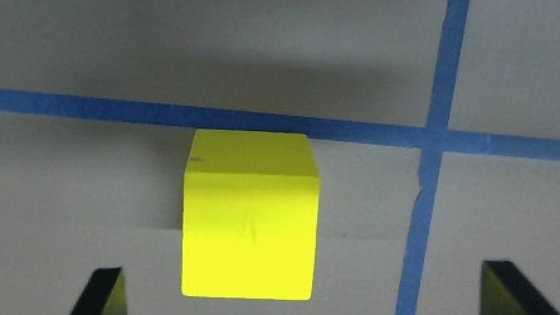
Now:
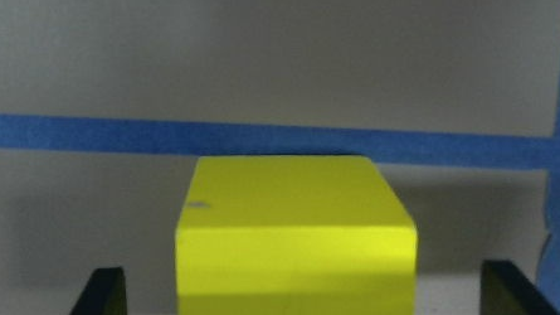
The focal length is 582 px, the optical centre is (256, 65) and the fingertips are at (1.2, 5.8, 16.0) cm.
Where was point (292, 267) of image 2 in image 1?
[250, 197]
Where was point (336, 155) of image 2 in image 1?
[285, 132]
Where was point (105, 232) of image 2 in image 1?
[135, 176]
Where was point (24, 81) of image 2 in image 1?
[84, 72]
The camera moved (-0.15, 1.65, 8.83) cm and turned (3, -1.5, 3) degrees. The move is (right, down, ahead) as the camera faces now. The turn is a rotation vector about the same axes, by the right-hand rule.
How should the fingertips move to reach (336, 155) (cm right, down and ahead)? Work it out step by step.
Match in image 1: (285, 132)
Lens distortion: small
Without the rotation = (285, 132) rotated by (-3, 1.5, -3) degrees = (305, 161)
Parallax in x = 305 - 336 = -31 px
Pixels from centre = 305 - 256 = 49 px
Depth = (focal length * move right - pixels from centre * move ahead) / parallax = (582 * (-0.15) - 49 * 8.83) / (-31) = (-87.3 - 432.67) / (-31) = -519.97 / (-31) = 16.8 cm
Right of the camera = (x - centre x) * depth / focal length = (336 - 256) * 16.8 / 582 = 2.3 cm
Down from the camera = (y - centre y) * depth / focal length = (155 - 65) * 16.8 / 582 = 2.6 cm
Offset = (right, down, depth) - fingertips = (2.3, 2.6, 16.8) - (1.2, 5.8, 16.0) = (1.1, -3.2, 0.8) cm
Between the fingers? no
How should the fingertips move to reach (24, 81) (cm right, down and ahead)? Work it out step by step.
Match in image 1: (84, 72)
Lens distortion: small
Without the rotation = (84, 72) rotated by (-3, 1.5, -3) degrees = (101, 111)
Parallax in x = 101 - 24 = 77 px
Pixels from centre = 101 - 256 = -155 px
Depth = (focal length * move right - pixels from centre * move ahead) / parallax = (582 * (-0.15) - (-155) * 8.83) / 77 = (-87.3 - (-1368.65)) / 77 = 1281.35 / 77 = 16.6 cm
Right of the camera = (x - centre x) * depth / focal length = (24 - 256) * 16.6 / 582 = -6.6 cm
Down from the camera = (y - centre y) * depth / focal length = (81 - 65) * 16.6 / 582 = 0.5 cm
Offset = (right, down, depth) - fingertips = (-6.6, 0.5, 16.6) - (1.2, 5.8, 16.0) = (-7.8, -5.3, 0.6) cm
Between the fingers? no
